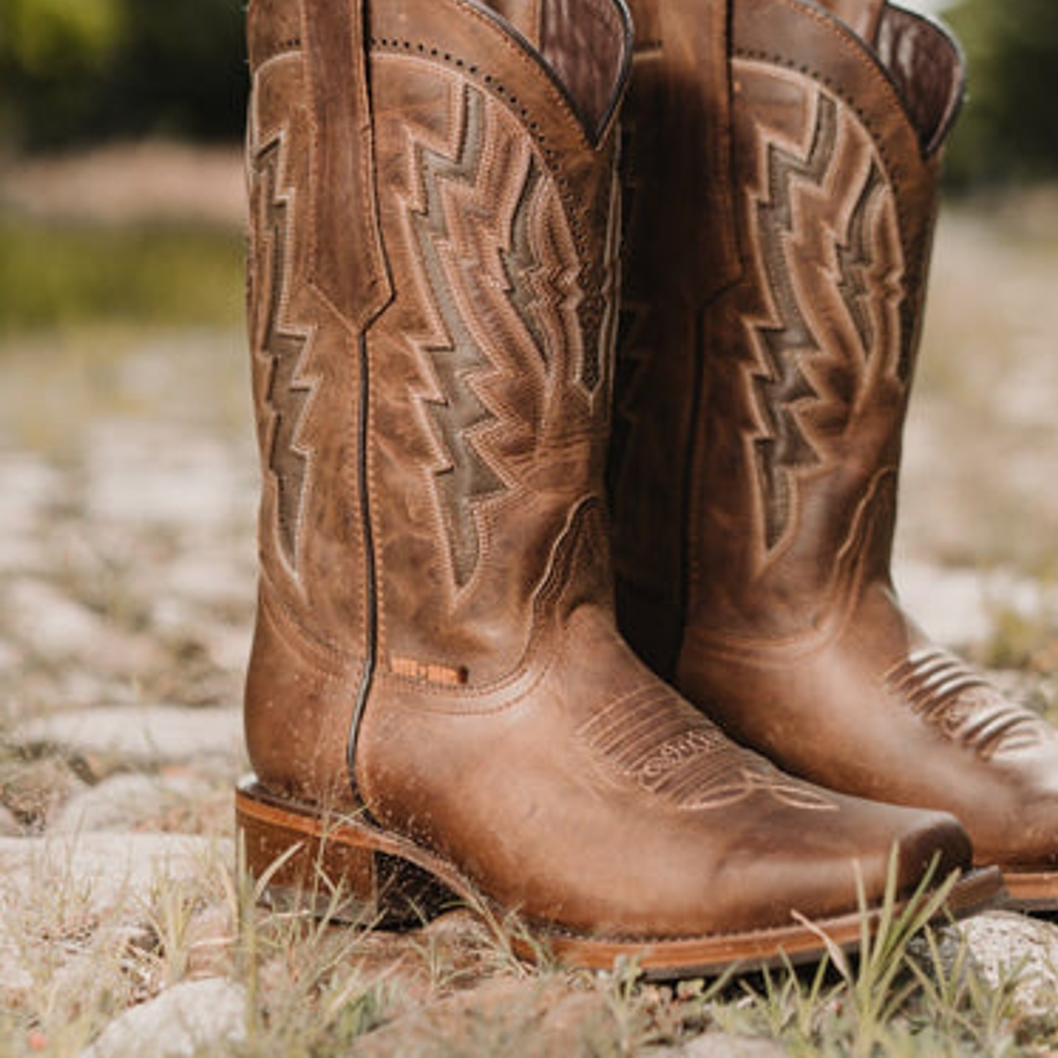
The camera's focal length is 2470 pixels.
(1) Find the bigger object: the small rock at (137, 736) or the boot vamp at (628, 804). Reply in plain English.
Solution: The boot vamp.
(2) How long is the boot sole at (435, 883) at its longest point? Reply in plain English.
Solution: It measures roughly 276 millimeters.
(3) Find the depth of the small rock at (137, 736). Reply in plain English.
Solution: Roughly 1127 millimeters.
